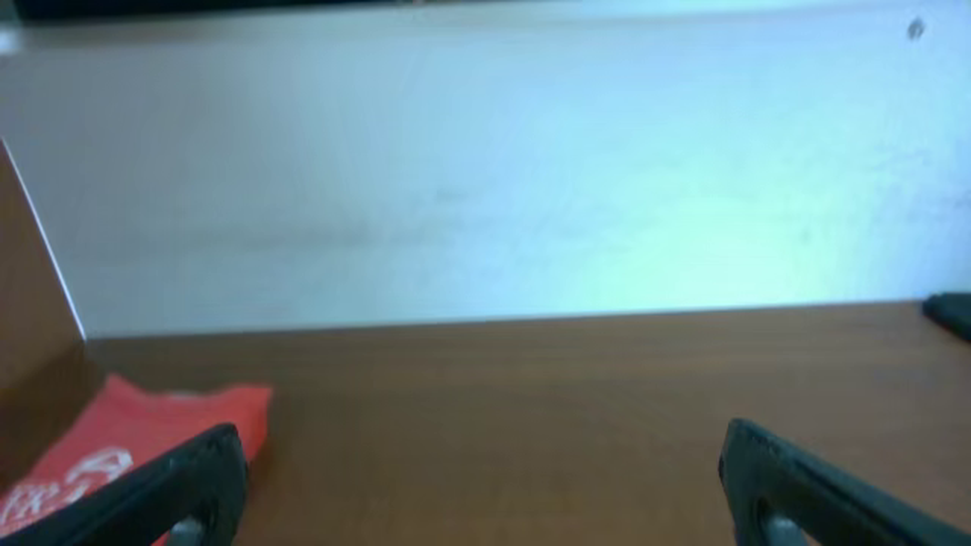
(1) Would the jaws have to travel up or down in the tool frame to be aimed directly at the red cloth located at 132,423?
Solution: For pointing at the red cloth located at 132,423, the required vertical shift in the end effector's frame is down.
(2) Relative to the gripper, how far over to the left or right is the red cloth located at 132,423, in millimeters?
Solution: Relative to the jaws, the side-to-side position of the red cloth located at 132,423 is 289 mm to the left.
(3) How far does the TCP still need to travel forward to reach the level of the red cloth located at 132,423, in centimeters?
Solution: Moving straight along its axis, the tool tip reaches the level of the red cloth located at 132,423 after 23.1 cm.
